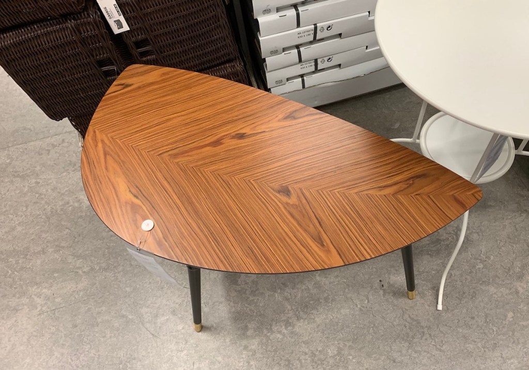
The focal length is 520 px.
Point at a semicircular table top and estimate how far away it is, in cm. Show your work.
Position in the image: (256, 179)
Edge pixels: (84, 147), (468, 208)
Span in the image = sqrt((468 - 84)**2 + (208 - 147)**2) = 389 px
Real span ~ 92.0 cm
Depth = focal length * real span / span in the image = 520 * 92.0 / 389 = 123.0 cm
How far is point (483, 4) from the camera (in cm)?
127.4
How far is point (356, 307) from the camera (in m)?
1.561
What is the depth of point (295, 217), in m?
1.179
